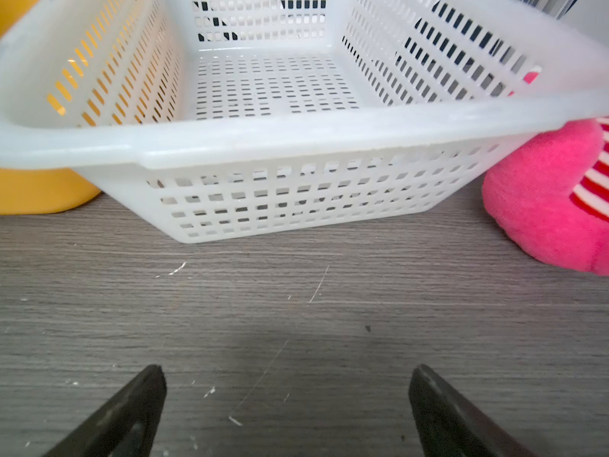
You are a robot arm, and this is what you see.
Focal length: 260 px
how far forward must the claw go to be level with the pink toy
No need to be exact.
~3 in
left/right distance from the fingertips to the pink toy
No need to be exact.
right 6 in
